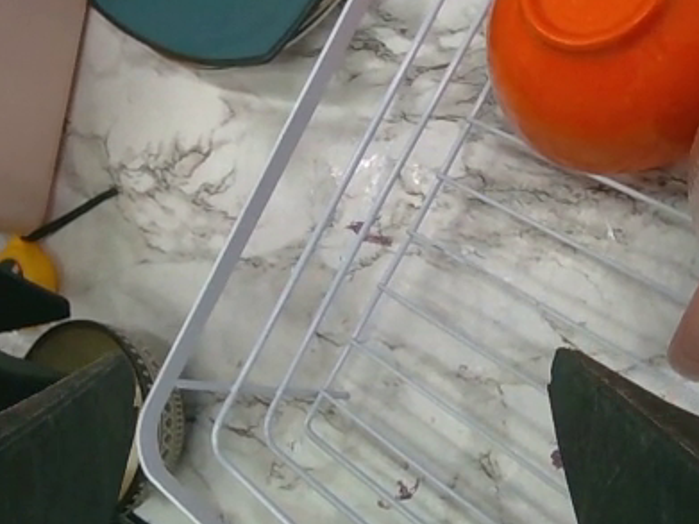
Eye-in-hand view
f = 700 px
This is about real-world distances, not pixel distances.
Point <415, 464> is how far from point <308, 226>? Looks like 0.141m.
Where along the depth axis is point <394, 310>, counting from the camera? Looks like 0.359m.
Please report the distance between the lens and point <308, 226>. Approximately 0.391m.
Tell me the distance between the camera and point <467, 508>. 0.316m.
Say whether point <0, 292> is located less than 0.7m from the camera that shot this. Answer yes or no. Yes.
What's the range from the camera to point <392, 385>? Point <392, 385> sits about 0.354m away.
Estimate how far from the lens point <395, 208> is. 0.366m from the camera.
